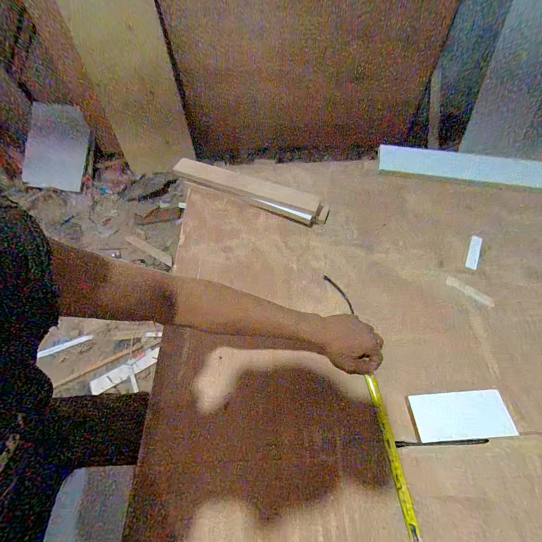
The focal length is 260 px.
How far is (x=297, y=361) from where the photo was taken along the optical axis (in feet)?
1.636

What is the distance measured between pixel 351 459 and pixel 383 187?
63.7 centimetres

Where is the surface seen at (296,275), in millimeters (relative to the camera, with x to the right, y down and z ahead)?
(59, 11, 597)

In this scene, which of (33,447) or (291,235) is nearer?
(33,447)

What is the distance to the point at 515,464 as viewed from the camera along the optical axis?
41.3cm

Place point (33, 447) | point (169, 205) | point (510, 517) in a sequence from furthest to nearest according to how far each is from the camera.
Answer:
point (169, 205), point (33, 447), point (510, 517)

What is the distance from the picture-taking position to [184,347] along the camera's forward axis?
53.0cm

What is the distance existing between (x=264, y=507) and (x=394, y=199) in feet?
2.361

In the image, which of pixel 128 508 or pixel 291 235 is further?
pixel 291 235

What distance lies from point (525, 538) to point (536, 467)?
10.0cm

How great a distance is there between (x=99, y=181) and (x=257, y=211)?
178.2cm

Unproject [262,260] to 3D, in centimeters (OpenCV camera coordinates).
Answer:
(-2.0, -2.6, 62.5)

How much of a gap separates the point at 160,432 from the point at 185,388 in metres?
0.080

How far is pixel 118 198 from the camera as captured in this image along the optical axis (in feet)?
5.978

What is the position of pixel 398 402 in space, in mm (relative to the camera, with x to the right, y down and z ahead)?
(222, 229, 451)

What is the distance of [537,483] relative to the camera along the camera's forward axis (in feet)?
1.320

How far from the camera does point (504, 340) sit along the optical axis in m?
0.507

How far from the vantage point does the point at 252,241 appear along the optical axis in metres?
0.649

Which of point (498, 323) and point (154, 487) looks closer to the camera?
point (154, 487)

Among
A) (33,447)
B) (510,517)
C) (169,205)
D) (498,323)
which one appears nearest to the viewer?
(510,517)

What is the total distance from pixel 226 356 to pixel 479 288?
557 millimetres

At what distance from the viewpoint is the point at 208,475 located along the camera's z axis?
430 mm

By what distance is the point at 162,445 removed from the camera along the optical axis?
0.458 meters
